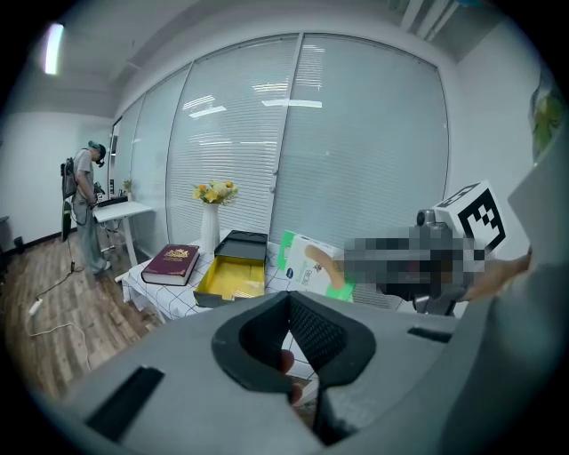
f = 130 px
The open box seen at [230, 277] sits forty-five centimetres from the camera.
The Euclidean distance from the spot at [369, 291] to the spot at [218, 123] measures one hundred fifty-five centimetres.
How much farther the spot at [218, 123] is than the spot at [307, 332] from the camera: sixty-nine centimetres.
